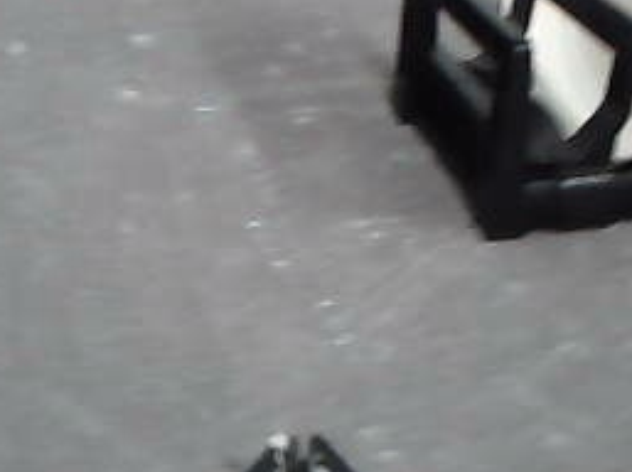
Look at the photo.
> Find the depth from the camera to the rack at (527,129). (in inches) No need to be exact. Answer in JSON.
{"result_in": 17}
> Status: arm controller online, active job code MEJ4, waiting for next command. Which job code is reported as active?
MEJ4
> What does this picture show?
A blurry view of a grey surface with a black open-framed object holding something pale at the upper right, and dark gripper tips at the bottom edge.
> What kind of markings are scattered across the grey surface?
Small whitish specks
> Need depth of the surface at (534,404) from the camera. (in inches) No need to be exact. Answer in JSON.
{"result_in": 13}
